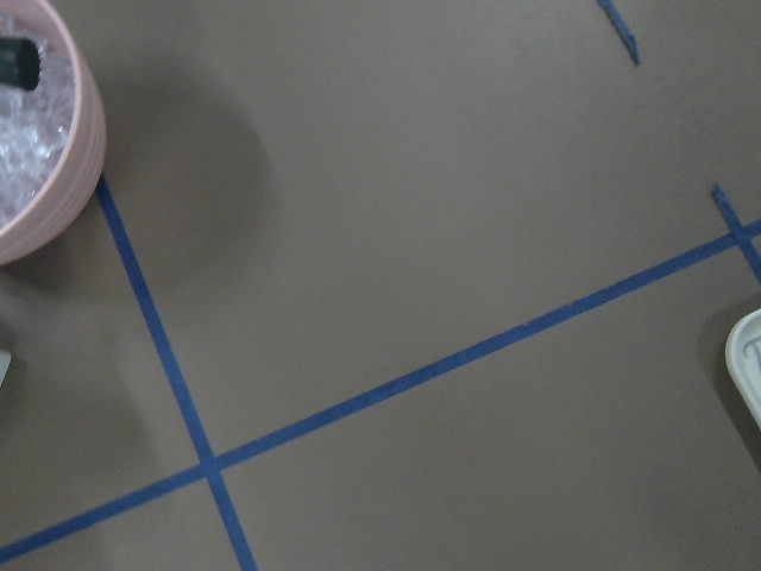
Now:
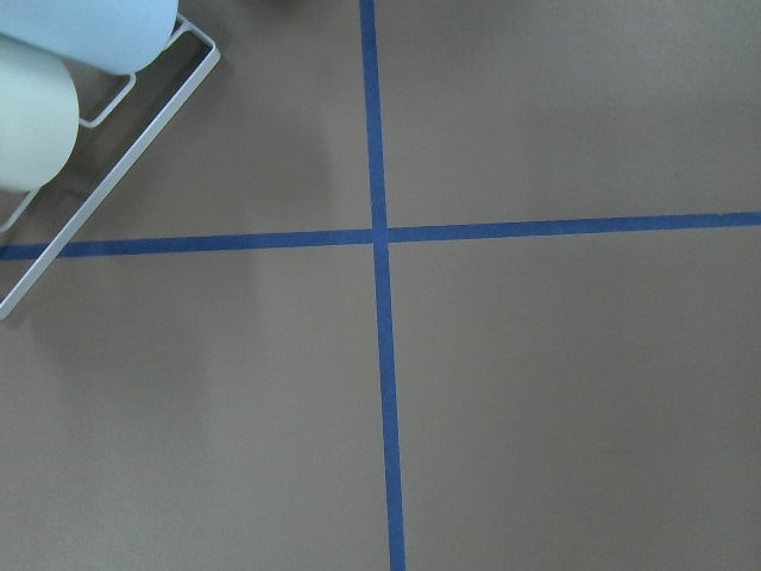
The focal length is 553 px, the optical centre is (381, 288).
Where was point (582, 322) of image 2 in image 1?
[430, 477]
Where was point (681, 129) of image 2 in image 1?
[456, 256]
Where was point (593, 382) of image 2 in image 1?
[463, 531]
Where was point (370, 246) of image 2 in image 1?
[204, 482]
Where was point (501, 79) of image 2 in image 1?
[273, 277]
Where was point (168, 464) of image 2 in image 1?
out of view
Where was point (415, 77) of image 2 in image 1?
[195, 306]
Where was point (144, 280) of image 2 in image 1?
out of view
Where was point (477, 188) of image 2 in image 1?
[285, 386]
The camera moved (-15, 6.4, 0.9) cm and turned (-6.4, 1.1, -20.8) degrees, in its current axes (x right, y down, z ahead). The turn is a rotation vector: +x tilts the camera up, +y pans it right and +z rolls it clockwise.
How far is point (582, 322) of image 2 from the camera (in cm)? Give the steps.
Same point in image 1: (430, 477)
Lens distortion: small
With the camera's turn undone = (430, 477) rotated by (6.4, -1.1, 20.8) degrees = (361, 414)
Disparity in x = 361 − 582 = -221 px
Pixels from centre = 361 − 381 = -20 px
Depth = (focal length × move right − pixels from centre × move ahead) ÷ disparity = (553 × (-15) − (-20) × 0.9) ÷ (-221) = (-8295 − (-18)) ÷ (-221) = -8277 ÷ (-221) = 37.5 cm
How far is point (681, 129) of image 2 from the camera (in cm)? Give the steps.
Same point in image 1: (456, 256)
Lens distortion: small
With the camera's turn undone = (456, 256) rotated by (6.4, -1.1, 20.8) degrees = (464, 222)
Disparity in x = 464 − 681 = -217 px
Pixels from centre = 464 − 381 = 83 px
Depth = (focal length × move right − pixels from centre × move ahead) ÷ disparity = (553 × (-15) − 83 × 0.9) ÷ (-217) = (-8295 − 74.7) ÷ (-217) = -8369.7 ÷ (-217) = 38.6 cm
